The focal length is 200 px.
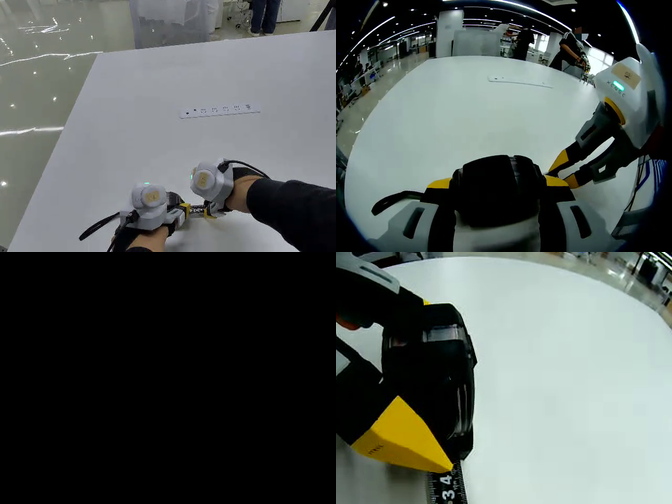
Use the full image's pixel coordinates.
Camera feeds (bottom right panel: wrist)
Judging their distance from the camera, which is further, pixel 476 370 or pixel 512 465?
pixel 476 370

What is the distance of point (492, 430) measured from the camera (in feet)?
0.48

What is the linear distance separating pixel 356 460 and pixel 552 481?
0.15m

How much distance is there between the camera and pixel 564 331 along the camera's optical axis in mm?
251

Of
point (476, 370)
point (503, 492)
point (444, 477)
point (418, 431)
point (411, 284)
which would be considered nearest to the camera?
point (418, 431)

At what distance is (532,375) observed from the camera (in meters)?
0.19

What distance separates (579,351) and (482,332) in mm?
118

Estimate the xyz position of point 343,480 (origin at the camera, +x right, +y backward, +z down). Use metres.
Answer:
(-0.117, -0.094, 0.070)

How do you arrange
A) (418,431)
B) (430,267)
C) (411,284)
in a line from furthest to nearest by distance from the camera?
(430,267), (411,284), (418,431)

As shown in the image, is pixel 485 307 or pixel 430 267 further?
pixel 430 267

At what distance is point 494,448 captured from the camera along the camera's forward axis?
0.14 metres

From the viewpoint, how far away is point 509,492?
12.3 centimetres

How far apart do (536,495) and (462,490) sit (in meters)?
0.06

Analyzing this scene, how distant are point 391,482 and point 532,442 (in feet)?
0.37

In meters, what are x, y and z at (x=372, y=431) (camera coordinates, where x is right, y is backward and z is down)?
(-0.048, -0.059, 0.018)

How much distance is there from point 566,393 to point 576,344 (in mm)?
86

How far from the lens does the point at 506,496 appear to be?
12.1 centimetres

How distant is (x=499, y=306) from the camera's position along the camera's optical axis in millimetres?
250

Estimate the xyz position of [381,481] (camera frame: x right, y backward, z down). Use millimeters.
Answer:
(-84, -104, 70)

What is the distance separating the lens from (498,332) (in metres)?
0.22

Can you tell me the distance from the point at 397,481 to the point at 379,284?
13.8 cm

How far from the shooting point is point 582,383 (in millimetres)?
204

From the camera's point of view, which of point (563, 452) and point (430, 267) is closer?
point (563, 452)
